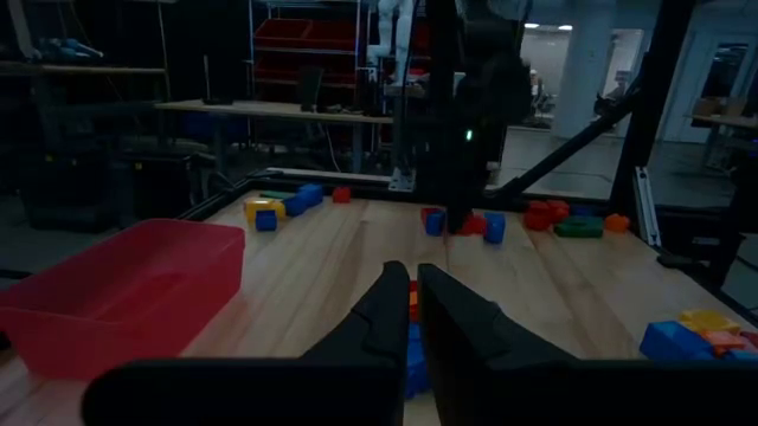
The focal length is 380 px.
Prompt: If you had to nudge the blue block at (672, 343) into the gripper's reach, which direction, right or left, in the camera frame would you nudge it?
Response: Left

Prompt: If the image were rotated 180 degrees, which side would the yellow block at (704, 321) be on, right or left?
Response: Left

